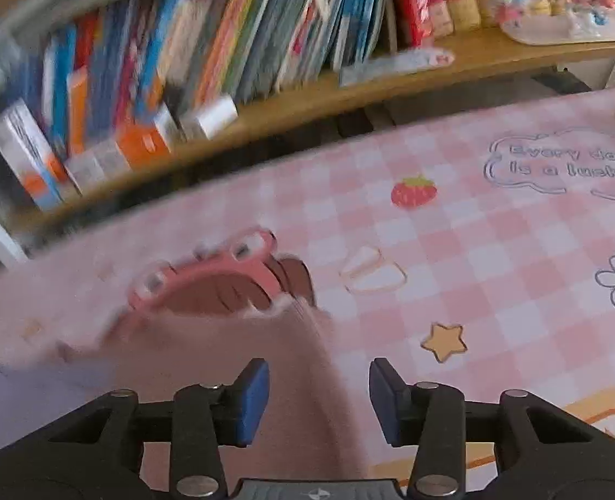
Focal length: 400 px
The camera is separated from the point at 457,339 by 200mm.
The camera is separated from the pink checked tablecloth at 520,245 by 230mm.
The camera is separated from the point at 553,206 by 242mm.
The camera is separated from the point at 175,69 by 433mm.
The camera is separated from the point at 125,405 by 80mm.
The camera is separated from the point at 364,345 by 218mm.
